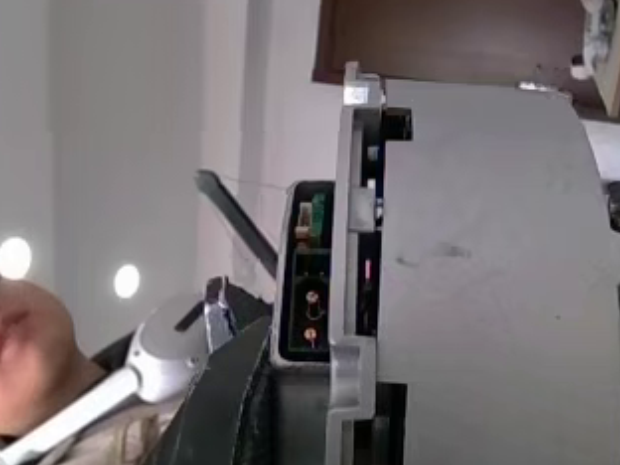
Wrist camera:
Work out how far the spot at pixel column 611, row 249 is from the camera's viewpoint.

7.9 centimeters.

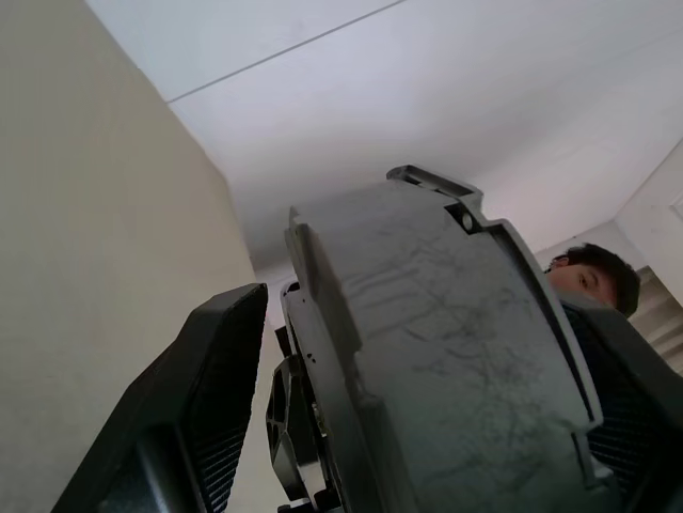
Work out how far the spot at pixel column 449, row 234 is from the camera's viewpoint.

8.2 centimeters.

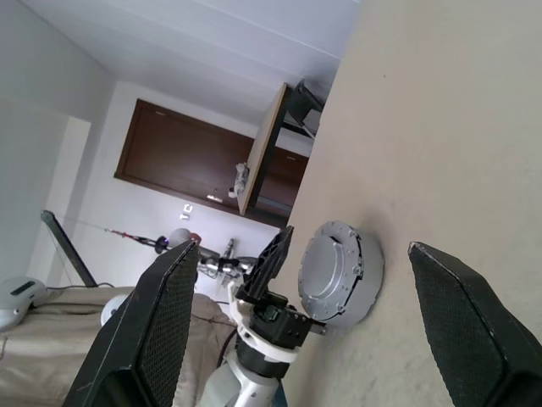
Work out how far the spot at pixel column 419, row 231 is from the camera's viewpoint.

24.9 centimeters.

